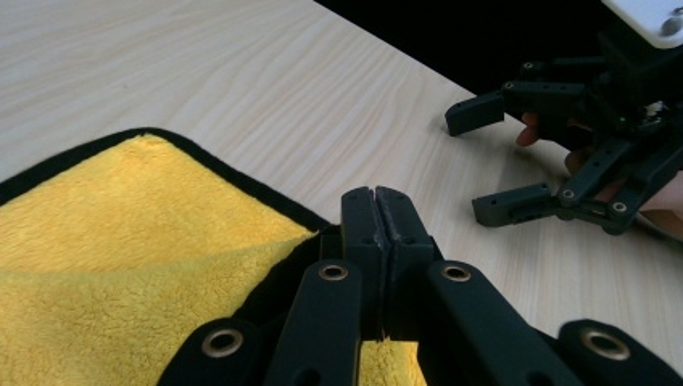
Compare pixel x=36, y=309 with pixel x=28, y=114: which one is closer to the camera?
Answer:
pixel x=36, y=309
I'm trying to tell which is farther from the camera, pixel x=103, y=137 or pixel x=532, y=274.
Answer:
pixel x=532, y=274
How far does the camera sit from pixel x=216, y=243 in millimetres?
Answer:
152
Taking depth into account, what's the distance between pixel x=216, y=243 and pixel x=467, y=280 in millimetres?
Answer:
115
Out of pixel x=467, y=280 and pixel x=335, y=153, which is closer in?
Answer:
pixel x=467, y=280
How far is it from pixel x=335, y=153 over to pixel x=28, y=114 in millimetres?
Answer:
153
